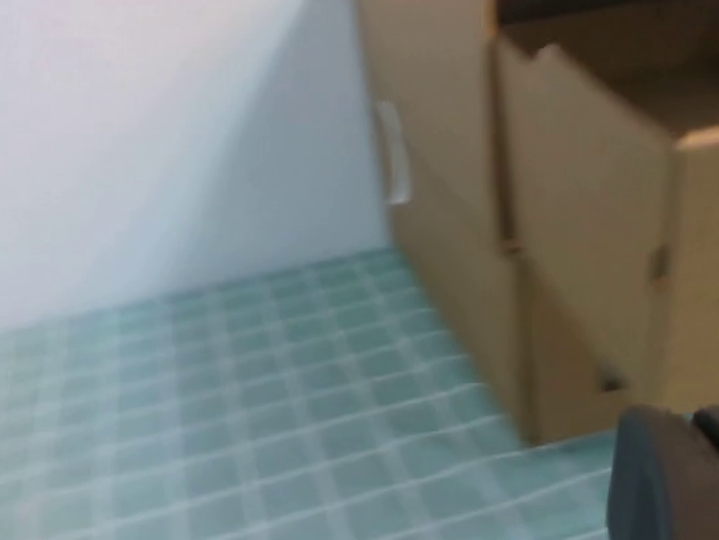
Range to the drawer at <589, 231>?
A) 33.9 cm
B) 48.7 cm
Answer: A) 33.9 cm
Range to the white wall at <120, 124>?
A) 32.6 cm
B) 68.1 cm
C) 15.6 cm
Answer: B) 68.1 cm
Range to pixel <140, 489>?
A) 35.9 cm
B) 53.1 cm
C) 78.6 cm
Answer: B) 53.1 cm
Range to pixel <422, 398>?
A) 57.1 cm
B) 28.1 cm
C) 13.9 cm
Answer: A) 57.1 cm
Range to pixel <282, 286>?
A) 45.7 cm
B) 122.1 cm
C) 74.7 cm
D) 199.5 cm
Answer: C) 74.7 cm
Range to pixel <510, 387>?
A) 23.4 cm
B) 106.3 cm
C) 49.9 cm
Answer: C) 49.9 cm
